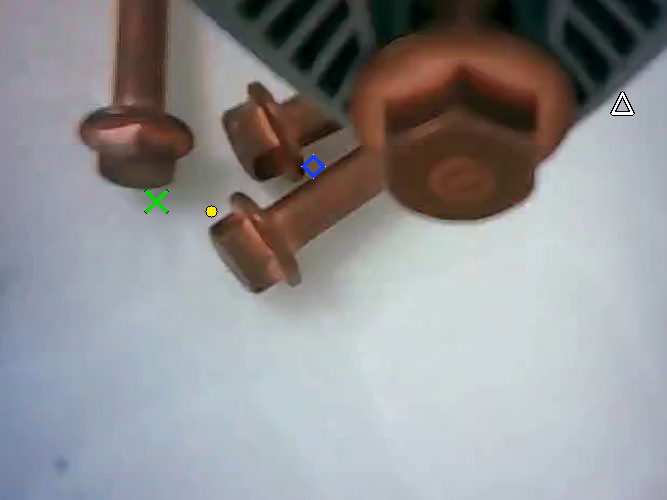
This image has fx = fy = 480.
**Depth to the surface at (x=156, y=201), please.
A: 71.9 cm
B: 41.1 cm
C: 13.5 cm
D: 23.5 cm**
D

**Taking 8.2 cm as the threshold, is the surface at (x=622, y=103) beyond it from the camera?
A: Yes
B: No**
A

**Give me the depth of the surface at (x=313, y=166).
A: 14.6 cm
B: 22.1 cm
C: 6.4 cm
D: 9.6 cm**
B

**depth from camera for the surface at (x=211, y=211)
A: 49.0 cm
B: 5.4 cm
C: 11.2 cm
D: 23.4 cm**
D

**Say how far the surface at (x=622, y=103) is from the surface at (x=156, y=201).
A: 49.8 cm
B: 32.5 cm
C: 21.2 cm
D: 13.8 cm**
C

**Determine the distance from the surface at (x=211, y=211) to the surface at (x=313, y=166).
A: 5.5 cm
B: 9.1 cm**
A

